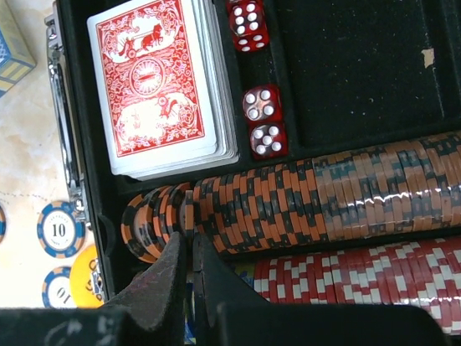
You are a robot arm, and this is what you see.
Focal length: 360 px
Input: How wide do my fingers need to spread to hold the red die at pixel 261,97? Tell me briefly.
Output: Approximately 0.7 inches.
